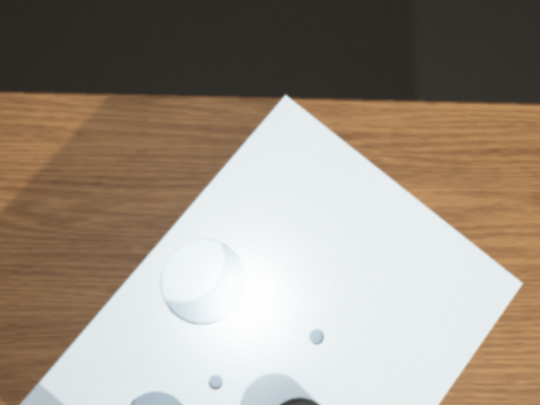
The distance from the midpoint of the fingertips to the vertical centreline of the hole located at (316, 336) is 34 millimeters.
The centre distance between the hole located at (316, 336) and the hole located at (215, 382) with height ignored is 53 millimeters.
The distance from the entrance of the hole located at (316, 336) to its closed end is 7 millimeters.
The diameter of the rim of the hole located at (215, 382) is 7 millimeters.
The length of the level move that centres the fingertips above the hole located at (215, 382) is 19 millimeters.
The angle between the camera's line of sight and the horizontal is 81°.
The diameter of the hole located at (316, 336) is 7 millimeters.
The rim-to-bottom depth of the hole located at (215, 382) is 5 millimeters.
